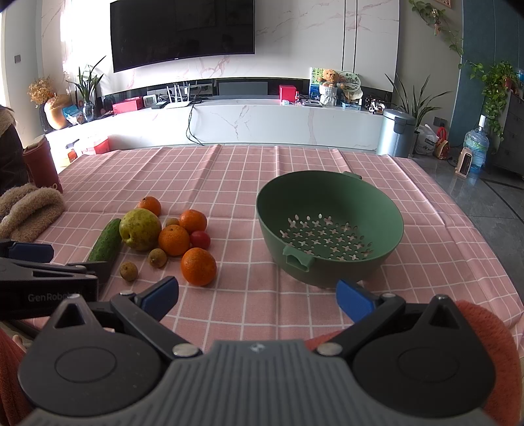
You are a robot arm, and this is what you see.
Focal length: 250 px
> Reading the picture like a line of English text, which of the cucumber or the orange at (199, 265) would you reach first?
the cucumber
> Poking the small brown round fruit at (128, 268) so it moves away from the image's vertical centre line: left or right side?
right
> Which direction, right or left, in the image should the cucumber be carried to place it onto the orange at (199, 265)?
right
